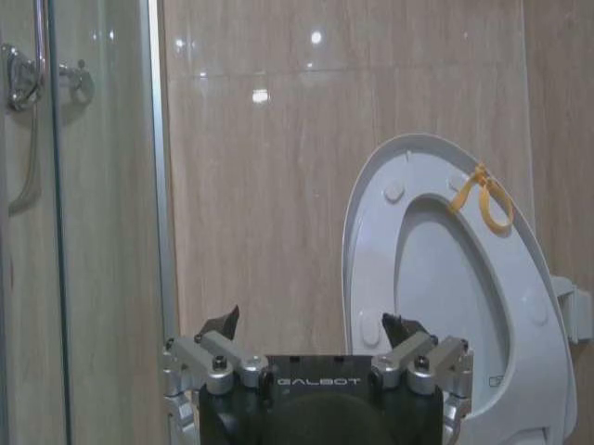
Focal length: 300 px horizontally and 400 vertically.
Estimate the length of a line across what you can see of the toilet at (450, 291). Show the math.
Physical size ≈ 37.2 cm
Opposite edges: (343, 299), (551, 284)
Apparent size = √((551 - 343)² + (299 - 284)²) = 209 px
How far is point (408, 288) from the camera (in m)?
0.596
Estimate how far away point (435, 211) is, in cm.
61.2
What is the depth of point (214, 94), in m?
0.845
